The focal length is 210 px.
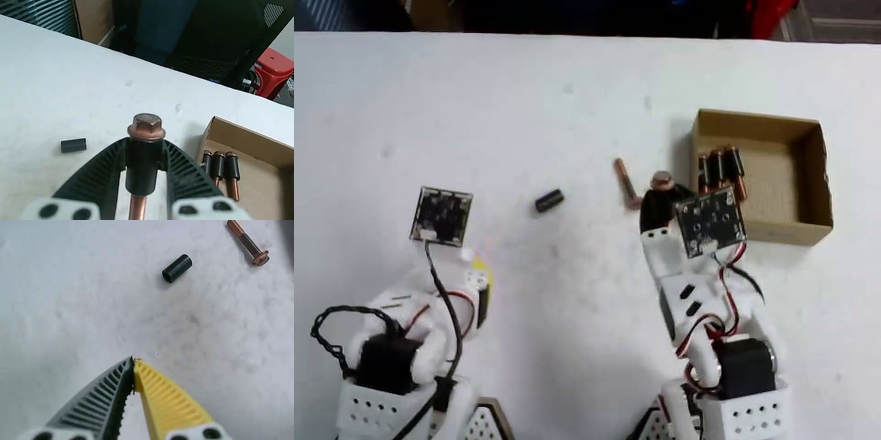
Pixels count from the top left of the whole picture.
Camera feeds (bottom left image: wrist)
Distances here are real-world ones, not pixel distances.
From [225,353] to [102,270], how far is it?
174mm

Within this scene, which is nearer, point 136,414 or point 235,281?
point 136,414

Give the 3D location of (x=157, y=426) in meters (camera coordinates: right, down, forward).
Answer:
(0.003, 0.037, 0.080)

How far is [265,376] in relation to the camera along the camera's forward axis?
0.734 ft

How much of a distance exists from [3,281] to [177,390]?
0.252 meters

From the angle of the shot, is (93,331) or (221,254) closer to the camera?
(93,331)

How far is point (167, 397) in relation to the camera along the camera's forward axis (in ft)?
0.313

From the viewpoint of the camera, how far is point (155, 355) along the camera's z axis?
22.7cm

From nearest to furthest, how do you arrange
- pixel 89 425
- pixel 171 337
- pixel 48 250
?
pixel 89 425, pixel 171 337, pixel 48 250

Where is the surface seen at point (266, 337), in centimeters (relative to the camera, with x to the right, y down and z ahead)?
(13.4, 0.8, 23.6)

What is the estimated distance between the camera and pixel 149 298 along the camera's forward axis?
245 mm

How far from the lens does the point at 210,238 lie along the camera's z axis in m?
0.270

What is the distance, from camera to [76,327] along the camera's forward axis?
23.2 cm

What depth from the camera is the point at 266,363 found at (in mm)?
228

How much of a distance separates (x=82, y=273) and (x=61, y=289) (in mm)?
32

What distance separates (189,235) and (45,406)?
0.262m

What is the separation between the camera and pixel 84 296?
0.243 meters
